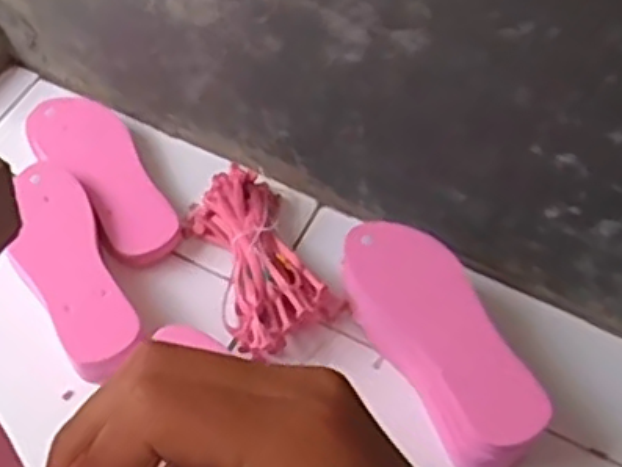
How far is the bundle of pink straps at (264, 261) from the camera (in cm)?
92.3
